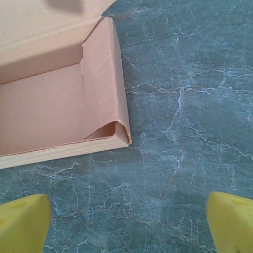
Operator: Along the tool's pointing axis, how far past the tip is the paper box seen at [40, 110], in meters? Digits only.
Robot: 0.123
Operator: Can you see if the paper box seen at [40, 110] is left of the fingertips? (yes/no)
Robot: yes
